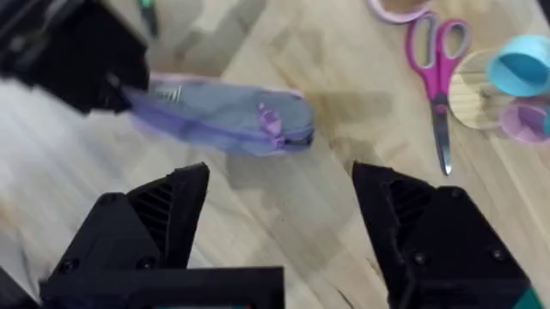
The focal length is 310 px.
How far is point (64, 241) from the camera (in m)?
0.417
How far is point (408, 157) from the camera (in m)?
0.421
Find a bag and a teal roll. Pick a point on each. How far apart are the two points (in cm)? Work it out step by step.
Bag: at (215, 116), depth: about 29.9 cm
Teal roll: at (522, 72), depth: about 32.3 cm
Offset across the image: about 31.4 cm
Depth offset = 32.3 - 29.9 = 2.4 cm
Straight-line distance = sqrt(offset across the image^2 + depth offset^2) = sqrt(31.4^2 + 2.4^2) = 31.5 cm
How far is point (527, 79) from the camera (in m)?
0.324
